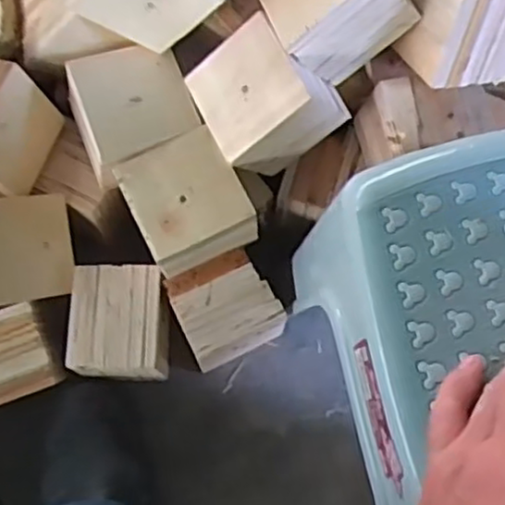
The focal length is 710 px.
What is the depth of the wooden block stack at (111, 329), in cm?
65.6
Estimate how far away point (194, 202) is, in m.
0.584
